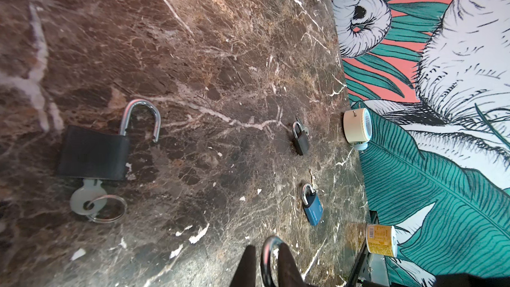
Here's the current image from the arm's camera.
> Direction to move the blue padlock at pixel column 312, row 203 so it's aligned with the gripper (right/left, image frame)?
left
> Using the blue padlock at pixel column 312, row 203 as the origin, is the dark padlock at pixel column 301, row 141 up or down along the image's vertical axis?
up
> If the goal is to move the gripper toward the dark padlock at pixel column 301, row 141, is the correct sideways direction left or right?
right
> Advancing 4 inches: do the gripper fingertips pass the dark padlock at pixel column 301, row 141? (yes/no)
no
